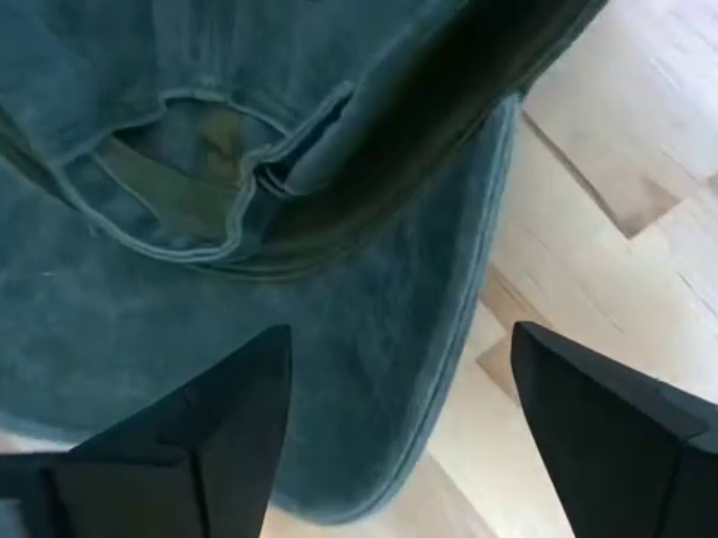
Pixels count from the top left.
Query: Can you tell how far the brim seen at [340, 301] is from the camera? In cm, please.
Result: 13.9 centimeters
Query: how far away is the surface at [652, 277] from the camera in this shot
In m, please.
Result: 0.141 meters
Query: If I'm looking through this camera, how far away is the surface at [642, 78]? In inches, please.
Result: 5.4 inches
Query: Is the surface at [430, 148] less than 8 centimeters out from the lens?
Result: nope
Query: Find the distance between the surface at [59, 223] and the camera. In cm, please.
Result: 14.8 centimeters
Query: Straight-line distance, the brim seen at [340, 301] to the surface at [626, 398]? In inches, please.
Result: 3.2 inches
